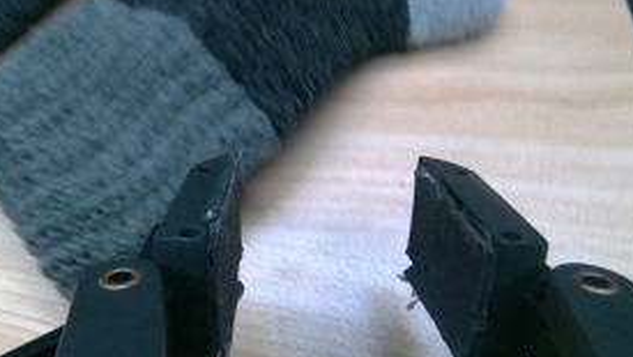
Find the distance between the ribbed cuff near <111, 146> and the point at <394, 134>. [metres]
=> 0.084 m
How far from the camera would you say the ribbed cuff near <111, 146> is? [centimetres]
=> 12.9 cm
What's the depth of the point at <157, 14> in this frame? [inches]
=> 5.7 in
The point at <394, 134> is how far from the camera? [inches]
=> 6.3 in
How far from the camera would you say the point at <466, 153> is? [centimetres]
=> 15.6 cm
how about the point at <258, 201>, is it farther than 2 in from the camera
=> Yes
